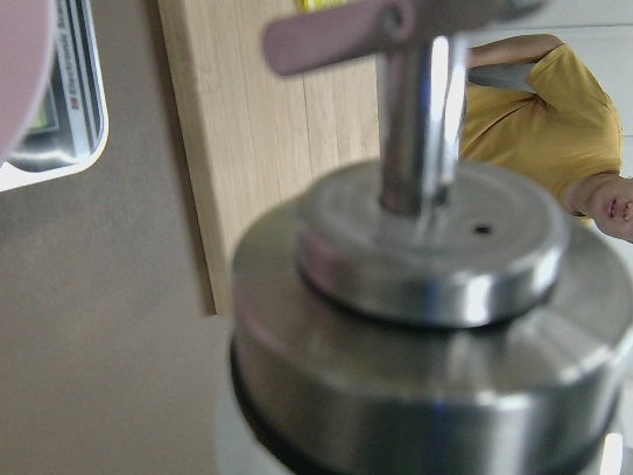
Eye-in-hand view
| depth at the point at (178, 439) (mm) | 327 |
| distance from camera to the point at (240, 266) (mm) | 156 |
| depth margin the point at (74, 133) over the point at (616, 365) (mm) | 88 |
| farther object (the point at (19, 426) | the point at (296, 253)) | point at (19, 426) |
| point-to-point distance the point at (356, 409)–the point at (616, 365) (mm) | 65 |
